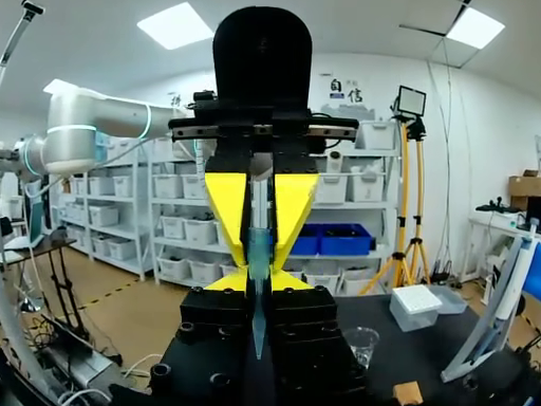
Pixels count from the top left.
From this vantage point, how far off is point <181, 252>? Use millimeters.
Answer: 2380 mm
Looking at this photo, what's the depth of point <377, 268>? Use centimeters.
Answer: 199.5 cm
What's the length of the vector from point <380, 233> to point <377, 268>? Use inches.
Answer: 14.8 in
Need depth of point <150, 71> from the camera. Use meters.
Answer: 2.289 m
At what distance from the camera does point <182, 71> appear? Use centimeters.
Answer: 243.1 cm
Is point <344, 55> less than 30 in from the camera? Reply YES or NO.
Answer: NO
